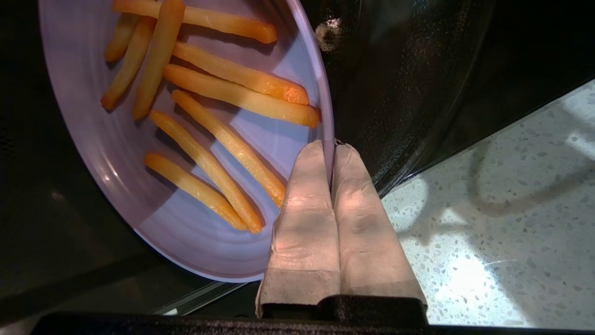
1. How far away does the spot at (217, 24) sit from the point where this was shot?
About 147 mm.
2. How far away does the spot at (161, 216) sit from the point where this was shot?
About 202 mm.
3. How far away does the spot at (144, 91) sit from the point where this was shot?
About 179 mm.
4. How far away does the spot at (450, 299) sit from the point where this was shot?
About 180 mm.
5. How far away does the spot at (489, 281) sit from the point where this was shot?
About 164 mm.
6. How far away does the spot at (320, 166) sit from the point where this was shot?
About 112 mm.
